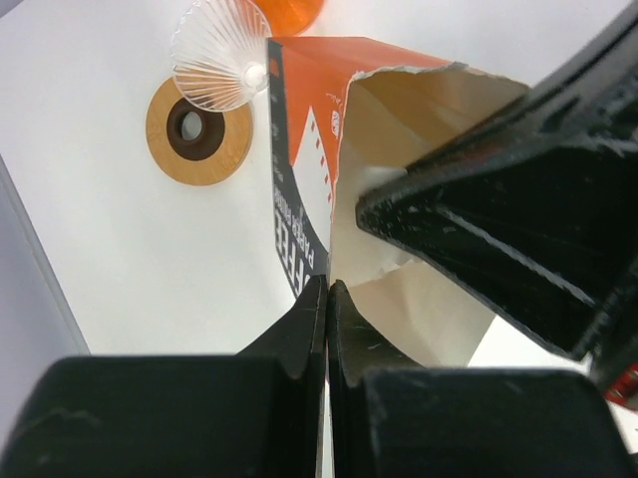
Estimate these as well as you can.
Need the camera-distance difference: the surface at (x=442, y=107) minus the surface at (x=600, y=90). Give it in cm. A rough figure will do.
6 cm.
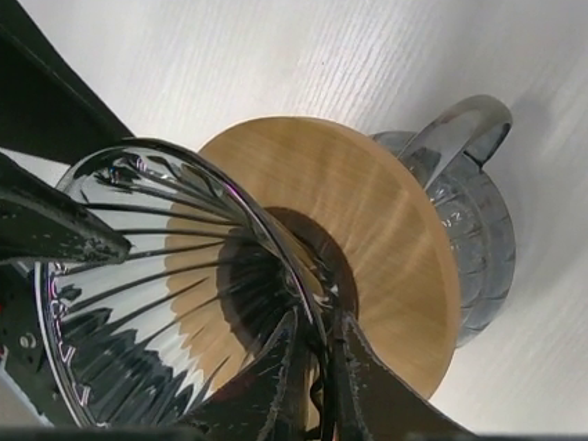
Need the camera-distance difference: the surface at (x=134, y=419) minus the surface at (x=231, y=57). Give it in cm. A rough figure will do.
-13 cm.
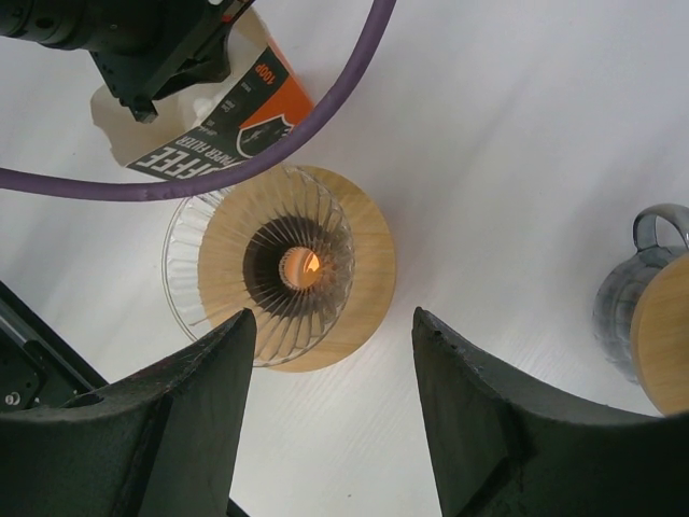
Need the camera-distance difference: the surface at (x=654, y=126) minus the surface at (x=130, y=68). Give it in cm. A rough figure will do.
12 cm.
